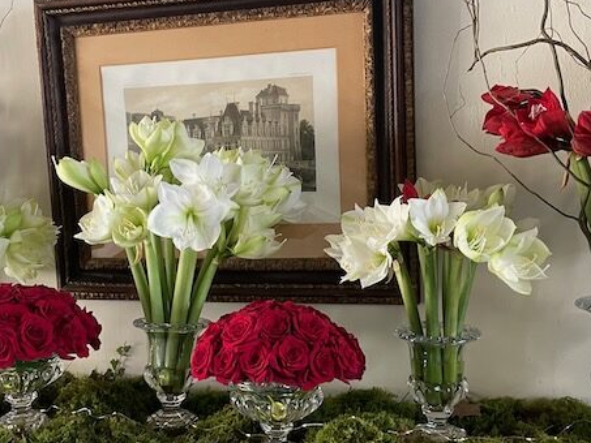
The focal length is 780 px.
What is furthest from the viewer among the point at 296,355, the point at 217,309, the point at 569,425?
the point at 217,309

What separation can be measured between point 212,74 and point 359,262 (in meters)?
0.41

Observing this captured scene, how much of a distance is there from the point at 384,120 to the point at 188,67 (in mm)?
316

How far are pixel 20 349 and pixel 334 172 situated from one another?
1.63ft

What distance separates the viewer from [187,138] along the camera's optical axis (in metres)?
1.07

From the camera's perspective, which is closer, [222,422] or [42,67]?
[222,422]

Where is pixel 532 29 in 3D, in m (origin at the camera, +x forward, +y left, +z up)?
(1.09, -0.32, 0.26)

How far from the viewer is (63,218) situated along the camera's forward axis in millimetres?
1265

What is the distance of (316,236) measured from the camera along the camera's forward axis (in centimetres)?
116

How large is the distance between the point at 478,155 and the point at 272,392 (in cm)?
45

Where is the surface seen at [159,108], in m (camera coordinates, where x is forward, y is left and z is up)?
(1.22, 0.21, 0.17)

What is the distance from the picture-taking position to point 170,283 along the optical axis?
3.54ft

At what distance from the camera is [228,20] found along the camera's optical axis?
1177mm

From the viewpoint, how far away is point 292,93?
1153 millimetres

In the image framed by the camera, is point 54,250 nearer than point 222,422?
No

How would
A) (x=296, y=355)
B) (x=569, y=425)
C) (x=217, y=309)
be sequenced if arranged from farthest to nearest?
(x=217, y=309) > (x=569, y=425) > (x=296, y=355)

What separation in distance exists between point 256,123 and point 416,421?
1.61ft

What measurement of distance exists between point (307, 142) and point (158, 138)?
0.74ft

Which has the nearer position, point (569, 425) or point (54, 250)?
point (569, 425)

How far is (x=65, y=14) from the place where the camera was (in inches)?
49.3

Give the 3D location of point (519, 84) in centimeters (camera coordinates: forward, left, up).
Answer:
(110, -31, 19)

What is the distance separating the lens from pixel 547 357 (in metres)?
1.11

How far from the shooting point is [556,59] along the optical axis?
982 mm
